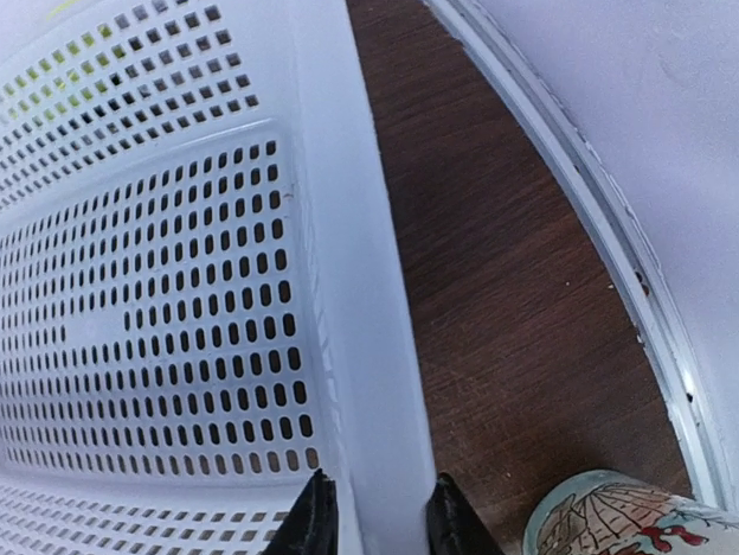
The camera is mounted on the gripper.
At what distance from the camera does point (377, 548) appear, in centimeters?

7.5 centimeters

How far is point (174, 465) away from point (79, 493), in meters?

0.079 meters

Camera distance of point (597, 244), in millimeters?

199 millimeters

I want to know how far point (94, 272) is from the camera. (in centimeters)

21.0 centimeters

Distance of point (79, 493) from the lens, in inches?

7.0 inches

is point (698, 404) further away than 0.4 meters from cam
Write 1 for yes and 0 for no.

0

